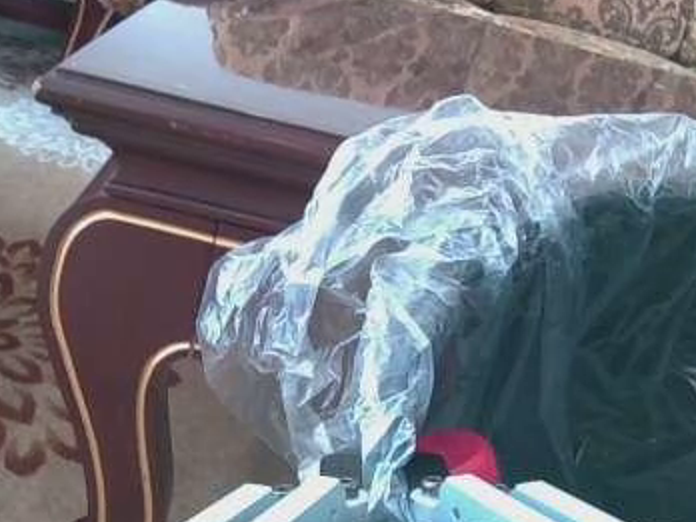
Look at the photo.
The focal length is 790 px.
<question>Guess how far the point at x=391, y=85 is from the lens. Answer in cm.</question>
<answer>67cm.</answer>
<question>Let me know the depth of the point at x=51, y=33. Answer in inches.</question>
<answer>94in.</answer>
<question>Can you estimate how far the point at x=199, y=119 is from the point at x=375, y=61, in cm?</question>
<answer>31cm.</answer>
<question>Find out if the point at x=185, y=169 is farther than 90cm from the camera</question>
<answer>No.</answer>
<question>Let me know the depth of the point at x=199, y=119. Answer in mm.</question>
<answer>490mm.</answer>
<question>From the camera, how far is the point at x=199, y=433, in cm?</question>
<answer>98cm.</answer>
